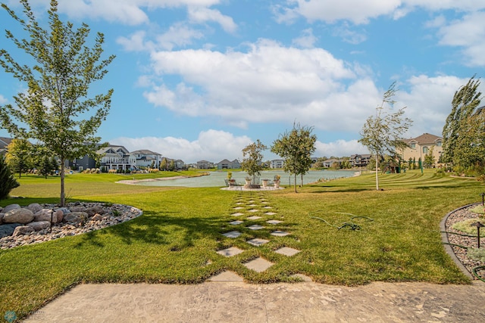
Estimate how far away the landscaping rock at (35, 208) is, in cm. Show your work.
Endpoints: (26, 207), (42, 207)
True size ≈ 39.9 cm
Size in pixels = 42 - 26 = 16 px
Focal length ≈ 240 px
Distance from the camera = focal length · true size / size in pixels = 240 · 39.9 / 16 = 598.5 cm
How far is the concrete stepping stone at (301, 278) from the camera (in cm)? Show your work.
Endpoints: (290, 275), (312, 281)
True size ≈ 29.8 cm
Size in pixels = √((312 - 290)² + (281 - 275)²) = 23 px
Distance from the camera = focal length · true size / size in pixels = 240 · 29.8 / 23 = 311.0 cm
